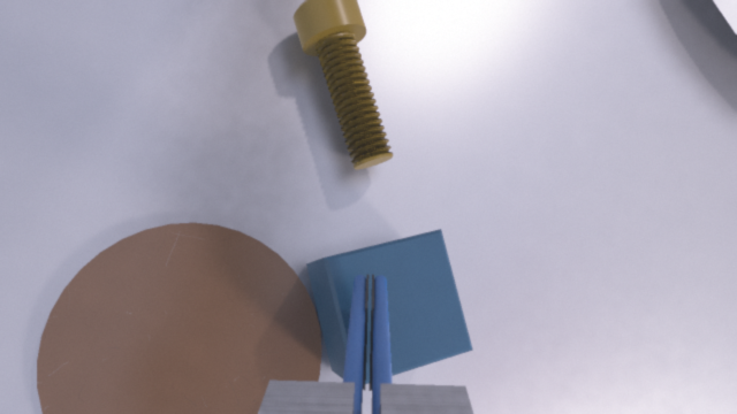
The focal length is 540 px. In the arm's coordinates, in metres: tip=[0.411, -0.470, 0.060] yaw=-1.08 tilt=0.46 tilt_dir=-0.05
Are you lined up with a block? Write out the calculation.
Block: at (411, 300)
Where the gripper would land: (363, 310)
Gap right in the picture ≈ 0.014 m
Gap up in the picture ≈ 0.003 m
Picture right, in the arm's axes = (cos(yaw), sin(yaw)) = (cos(-1.08), sin(-1.08)) = (0.471, -0.882)
Picture up, in the arm's axes = (-sin(yaw), cos(yaw)) = (0.882, 0.471)
Move = gap right * picture right + gap up * picture up = 0.014 * (0.471, -0.882) + 0.003 * (0.882, 0.471) = (0.009, -0.011) m
New position = tip + move = (0.411, -0.470) + (0.009, -0.011) = (0.420, -0.481) m
Distance to move = sqrt(0.009^2 + (-0.011)^2) = 0.014 m
Lined up (within 0.02 m)? 0.014 < 0.02, so yes
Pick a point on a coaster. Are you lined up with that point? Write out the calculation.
Coaster: at (177, 327)
Where the gripper would land: (363, 310)
Gap right in the picture ≈ -0.055 m
Gap up in the picture ≈ -0.008 m
Picture right, in the arm's axes = (cos(yaw), sin(yaw)) = (cos(-1.08), sin(-1.08)) = (0.471, -0.882)
Picture up, in the arm's axes = (-sin(yaw), cos(yaw)) = (0.882, 0.471)
Move = gap right * picture right + gap up * picture up = -0.055 * (0.471, -0.882) + (-0.008) * (0.882, 0.471) = (-0.033, 0.045) m
New position = tip + move = (0.411, -0.470) + (-0.033, 0.045) = (0.378, -0.425) m
Distance to move = sqrt((-0.033)^2 + 0.045^2) = 0.056 m
Lined up (within 0.02 m)? 0.056 >= 0.02, so no
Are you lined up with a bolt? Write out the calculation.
Bolt: at (344, 74)
Where the gripper would land: (363, 310)
Gap right in the picture ≈ -0.005 m
Gap up in the picture ≈ 0.082 m
Picture right, in the arm's axes = (cos(yaw), sin(yaw)) = (cos(-1.08), sin(-1.08)) = (0.471, -0.882)
Picture up, in the arm's axes = (-sin(yaw), cos(yaw)) = (0.882, 0.471)
Move = gap right * picture right + gap up * picture up = -0.005 * (0.471, -0.882) + 0.082 * (0.882, 0.471) = (0.070, 0.043) m
New position = tip + move = (0.411, -0.470) + (0.070, 0.043) = (0.481, -0.427) m
Distance to move = sqrt(0.070^2 + 0.043^2) = 0.082 m
Lined up (within 0.02 m)? 0.082 >= 0.02, so no
